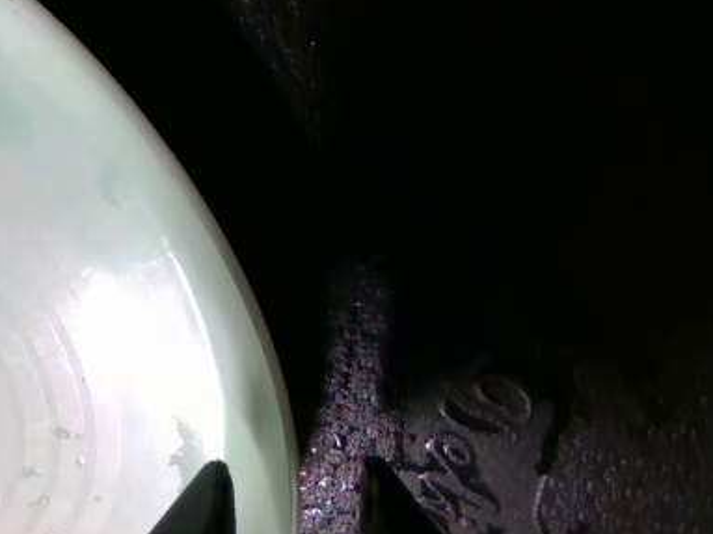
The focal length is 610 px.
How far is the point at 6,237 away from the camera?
0.298ft

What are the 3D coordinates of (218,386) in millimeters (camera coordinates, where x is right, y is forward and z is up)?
(-23, 98, -20)

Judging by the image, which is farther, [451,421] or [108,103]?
[451,421]

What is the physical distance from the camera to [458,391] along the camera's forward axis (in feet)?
0.339

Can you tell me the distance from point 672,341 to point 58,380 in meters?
0.100

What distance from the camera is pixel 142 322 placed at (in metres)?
0.094

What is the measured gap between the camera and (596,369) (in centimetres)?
10.1

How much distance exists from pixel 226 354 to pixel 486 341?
1.65 inches

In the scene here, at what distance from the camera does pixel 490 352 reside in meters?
0.100

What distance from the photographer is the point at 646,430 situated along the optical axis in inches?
4.11

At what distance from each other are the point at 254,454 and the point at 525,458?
1.86 inches

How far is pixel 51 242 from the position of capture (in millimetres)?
91

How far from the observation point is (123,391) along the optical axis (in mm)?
98

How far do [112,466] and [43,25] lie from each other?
7.4 cm

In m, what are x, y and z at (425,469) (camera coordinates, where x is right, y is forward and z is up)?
(0.012, 0.110, -0.037)

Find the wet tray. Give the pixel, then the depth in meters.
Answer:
(589, 237), 0.093 meters

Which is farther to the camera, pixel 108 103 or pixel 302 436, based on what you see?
pixel 302 436
